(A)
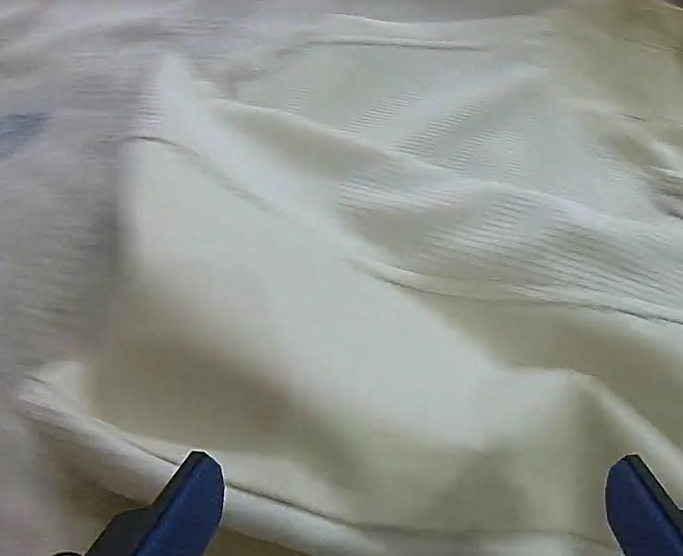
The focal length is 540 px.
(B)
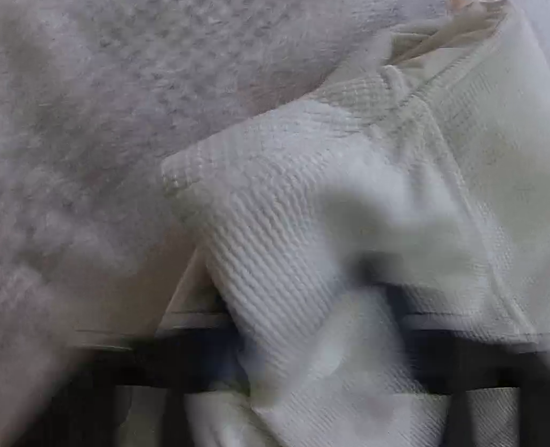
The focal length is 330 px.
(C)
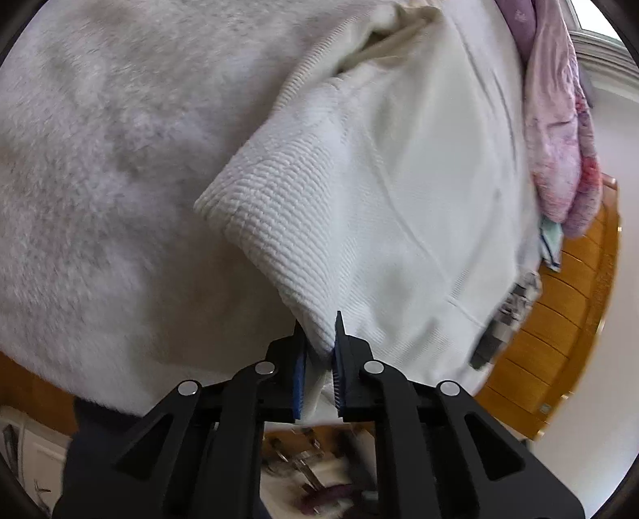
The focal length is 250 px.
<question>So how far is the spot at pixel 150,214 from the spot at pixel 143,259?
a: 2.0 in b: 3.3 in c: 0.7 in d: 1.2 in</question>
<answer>d</answer>
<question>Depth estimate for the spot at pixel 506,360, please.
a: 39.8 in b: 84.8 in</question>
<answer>a</answer>
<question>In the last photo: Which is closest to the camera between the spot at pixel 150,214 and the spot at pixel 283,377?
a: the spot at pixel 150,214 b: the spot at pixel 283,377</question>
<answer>b</answer>
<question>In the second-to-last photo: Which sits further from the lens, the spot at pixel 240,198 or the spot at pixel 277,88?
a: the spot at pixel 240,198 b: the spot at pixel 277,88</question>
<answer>b</answer>
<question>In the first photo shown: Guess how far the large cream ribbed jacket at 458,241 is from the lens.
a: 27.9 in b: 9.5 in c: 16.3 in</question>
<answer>b</answer>
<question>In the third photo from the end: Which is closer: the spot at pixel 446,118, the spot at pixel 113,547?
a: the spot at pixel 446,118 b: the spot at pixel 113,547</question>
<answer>b</answer>
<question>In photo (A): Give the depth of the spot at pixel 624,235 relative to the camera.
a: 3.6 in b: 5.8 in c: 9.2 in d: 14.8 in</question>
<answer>c</answer>
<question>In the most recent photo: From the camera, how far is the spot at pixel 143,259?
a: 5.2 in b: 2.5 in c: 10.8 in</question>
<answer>a</answer>
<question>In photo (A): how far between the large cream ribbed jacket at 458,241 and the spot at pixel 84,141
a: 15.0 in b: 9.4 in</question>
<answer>b</answer>
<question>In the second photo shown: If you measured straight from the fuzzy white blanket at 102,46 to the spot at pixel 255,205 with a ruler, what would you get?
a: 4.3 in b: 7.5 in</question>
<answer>a</answer>
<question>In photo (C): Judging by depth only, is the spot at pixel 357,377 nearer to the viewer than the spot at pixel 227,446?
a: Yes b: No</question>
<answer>b</answer>
